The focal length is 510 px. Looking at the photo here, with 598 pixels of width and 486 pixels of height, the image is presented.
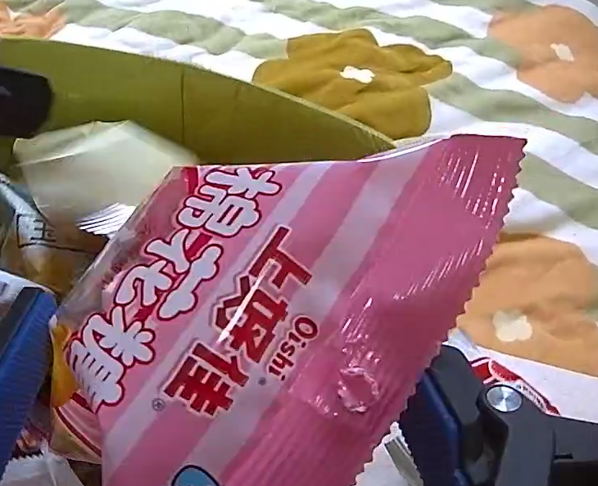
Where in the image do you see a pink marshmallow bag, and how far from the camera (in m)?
[273,362], 0.084 m

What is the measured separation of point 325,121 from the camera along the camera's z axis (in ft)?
0.750

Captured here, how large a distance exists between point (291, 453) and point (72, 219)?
0.171 meters

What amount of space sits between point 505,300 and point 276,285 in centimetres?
50.6

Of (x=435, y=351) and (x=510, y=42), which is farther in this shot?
(x=510, y=42)

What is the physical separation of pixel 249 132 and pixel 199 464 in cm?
19.0

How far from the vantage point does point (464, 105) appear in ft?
2.179

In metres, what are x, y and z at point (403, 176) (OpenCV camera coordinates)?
(0.020, -0.012, 0.093)

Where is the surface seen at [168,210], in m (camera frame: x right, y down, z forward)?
(-0.030, -0.007, 0.114)

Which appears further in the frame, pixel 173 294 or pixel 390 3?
pixel 390 3

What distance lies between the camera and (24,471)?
0.169 metres

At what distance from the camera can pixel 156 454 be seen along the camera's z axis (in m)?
0.082

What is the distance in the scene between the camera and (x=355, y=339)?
3.32 inches

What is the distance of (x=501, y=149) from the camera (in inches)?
3.66

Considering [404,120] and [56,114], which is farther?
[404,120]

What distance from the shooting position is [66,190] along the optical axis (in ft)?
0.683

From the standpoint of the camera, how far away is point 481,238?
0.089 metres

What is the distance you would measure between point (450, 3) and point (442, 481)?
0.871m
